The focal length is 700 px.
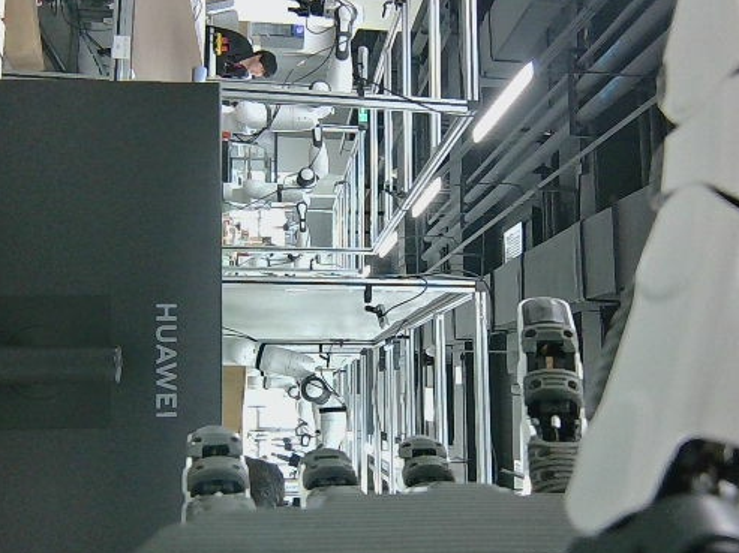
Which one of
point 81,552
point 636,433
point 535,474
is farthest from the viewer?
point 81,552

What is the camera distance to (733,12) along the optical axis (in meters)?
0.089

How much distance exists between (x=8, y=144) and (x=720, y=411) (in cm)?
71.0

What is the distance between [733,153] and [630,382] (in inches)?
1.15

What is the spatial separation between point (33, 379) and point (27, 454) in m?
0.113

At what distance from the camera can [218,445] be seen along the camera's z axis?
0.703ft

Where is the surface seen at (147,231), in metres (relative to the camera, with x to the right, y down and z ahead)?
(-0.210, -0.042, 0.664)

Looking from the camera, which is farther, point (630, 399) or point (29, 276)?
point (29, 276)

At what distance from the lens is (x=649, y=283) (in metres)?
0.082

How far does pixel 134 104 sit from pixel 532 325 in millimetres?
574

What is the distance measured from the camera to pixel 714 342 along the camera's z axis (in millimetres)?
75

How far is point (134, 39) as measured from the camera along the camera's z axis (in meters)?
2.286

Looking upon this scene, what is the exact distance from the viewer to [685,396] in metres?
0.074

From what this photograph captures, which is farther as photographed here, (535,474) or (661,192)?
(535,474)

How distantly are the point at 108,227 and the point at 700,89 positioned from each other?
2.103ft

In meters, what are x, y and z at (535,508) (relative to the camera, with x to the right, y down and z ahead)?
(0.024, 0.034, 0.099)

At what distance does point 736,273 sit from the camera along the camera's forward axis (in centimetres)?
7.5

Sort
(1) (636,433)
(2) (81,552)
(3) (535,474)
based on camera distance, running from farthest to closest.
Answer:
(2) (81,552) > (3) (535,474) > (1) (636,433)

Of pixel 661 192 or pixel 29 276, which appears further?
pixel 29 276

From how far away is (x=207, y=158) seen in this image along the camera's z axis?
0.676 metres

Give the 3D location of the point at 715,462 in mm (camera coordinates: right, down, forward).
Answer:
(36, 19, 71)

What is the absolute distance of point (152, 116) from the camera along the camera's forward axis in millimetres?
675

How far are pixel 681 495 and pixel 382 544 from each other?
0.036 metres
